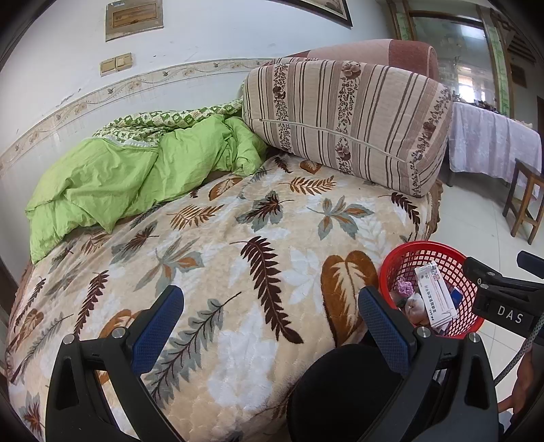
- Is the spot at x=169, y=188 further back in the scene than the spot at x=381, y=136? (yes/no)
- yes
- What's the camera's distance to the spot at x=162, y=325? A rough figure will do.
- 8cm
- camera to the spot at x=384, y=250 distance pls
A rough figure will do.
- 34cm
